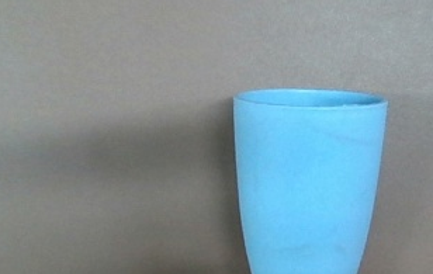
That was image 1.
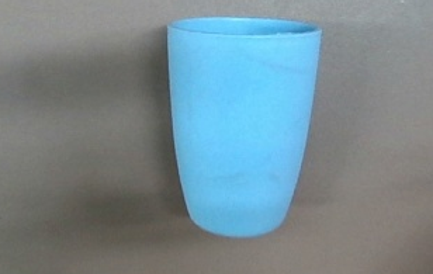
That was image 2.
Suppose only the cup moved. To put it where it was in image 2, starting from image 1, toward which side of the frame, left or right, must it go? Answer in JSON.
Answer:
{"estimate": "left"}
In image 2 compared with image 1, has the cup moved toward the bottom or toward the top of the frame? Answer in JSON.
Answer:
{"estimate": "toward the top"}
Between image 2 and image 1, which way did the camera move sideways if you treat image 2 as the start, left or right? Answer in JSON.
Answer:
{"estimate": "left"}
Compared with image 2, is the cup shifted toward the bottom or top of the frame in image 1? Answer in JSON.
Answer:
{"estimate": "bottom"}
